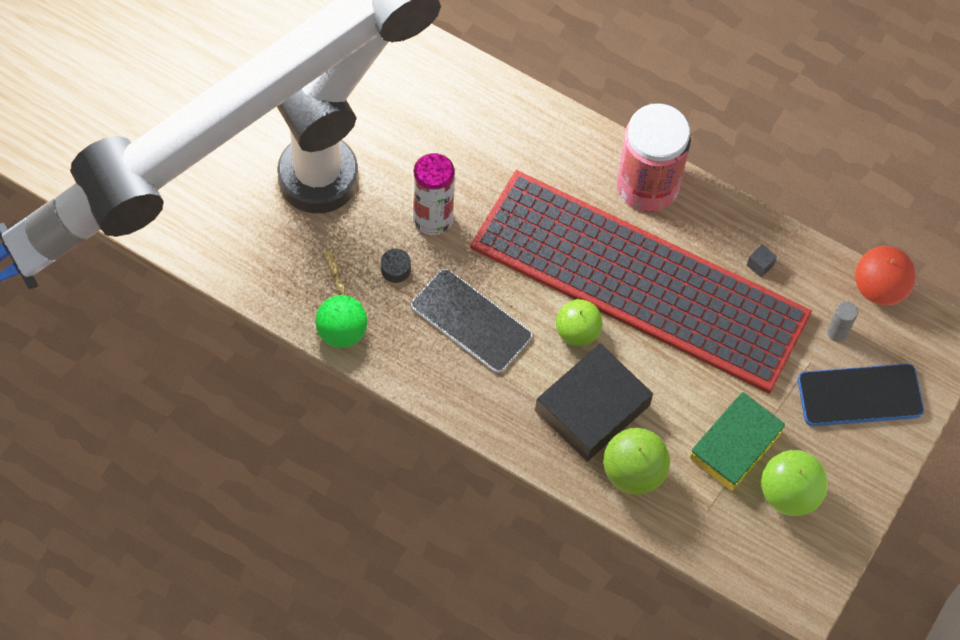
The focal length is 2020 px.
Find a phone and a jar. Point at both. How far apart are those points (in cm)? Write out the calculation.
Phone: pixel (471, 321), depth ≈ 260.2 cm
Jar: pixel (653, 158), depth ≈ 256.2 cm
Gap in the image plane ≈ 31.0 cm
Depth gap = 260.2 - 256.2 = 4.0 cm
Total distance = sqrt(gap in the image plane^2 + depth gap^2) = sqrt(31.0^2 + 4.0^2) = 31.3 cm
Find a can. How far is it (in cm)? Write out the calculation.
Position in the image: (433, 194)
Edges: (413, 194), (453, 194)
Size in the image = 453 - 413 = 40 px
True size ≈ 5.1 cm
Depth = focal length * true size / size in the image = 2020 * 5.1 / 40 = 257.6 cm
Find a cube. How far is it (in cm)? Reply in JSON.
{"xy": [761, 260], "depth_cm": 263.3}
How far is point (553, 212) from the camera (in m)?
2.66
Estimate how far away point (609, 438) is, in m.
2.53
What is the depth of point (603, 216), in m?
2.66
